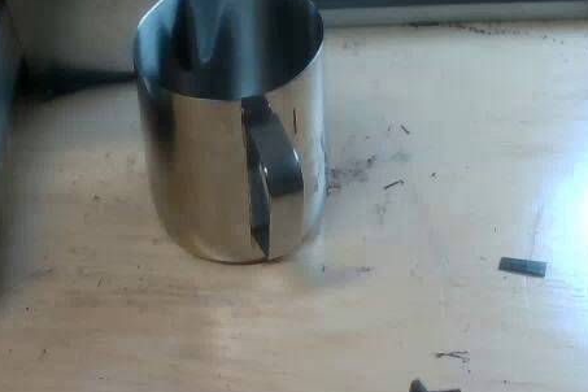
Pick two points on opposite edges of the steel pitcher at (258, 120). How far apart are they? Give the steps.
Actual size ≈ 7.0 cm
Edges: (143, 123), (324, 119)
Apparent size = √((324 − 143)² + (123 − 119)²) = 181 px
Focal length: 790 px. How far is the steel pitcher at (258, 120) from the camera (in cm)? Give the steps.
Distance = focal length × actual size ÷ apparent size = 790 × 7.0 ÷ 181 = 30.6 cm
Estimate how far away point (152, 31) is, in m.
0.317
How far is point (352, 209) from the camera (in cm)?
36.0
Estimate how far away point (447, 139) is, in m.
0.380
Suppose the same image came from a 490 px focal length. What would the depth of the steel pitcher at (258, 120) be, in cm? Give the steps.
Distance = focal length × actual size ÷ apparent size = 490 × 7.0 ÷ 181 = 19.0 cm
